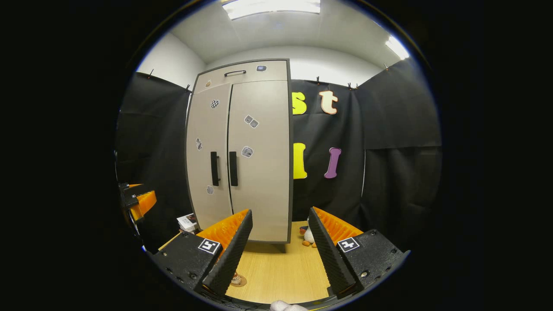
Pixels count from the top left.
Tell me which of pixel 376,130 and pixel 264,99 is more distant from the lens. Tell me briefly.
Comparing pixel 376,130 with pixel 264,99, the object at greater depth is pixel 376,130.
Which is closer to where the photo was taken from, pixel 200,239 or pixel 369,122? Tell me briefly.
Between pixel 200,239 and pixel 369,122, the one that comes first in depth is pixel 200,239.
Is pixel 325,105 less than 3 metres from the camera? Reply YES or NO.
YES
